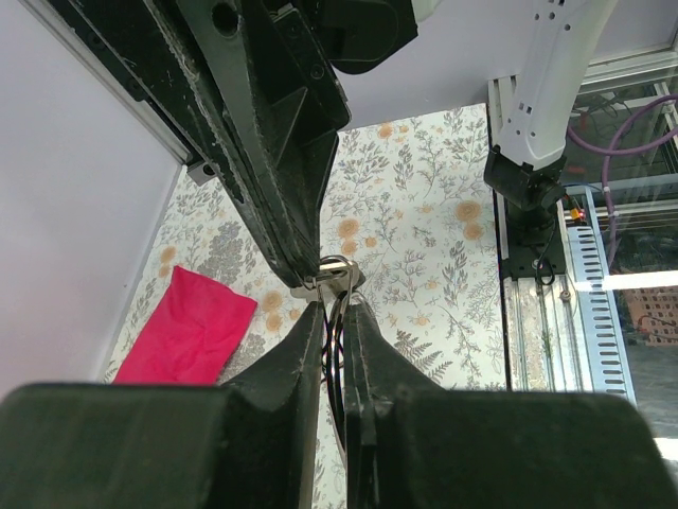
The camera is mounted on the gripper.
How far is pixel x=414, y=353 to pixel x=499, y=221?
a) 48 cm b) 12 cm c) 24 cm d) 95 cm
c
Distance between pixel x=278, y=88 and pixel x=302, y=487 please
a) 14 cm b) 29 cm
a
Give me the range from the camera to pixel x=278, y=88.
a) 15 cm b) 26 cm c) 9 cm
a
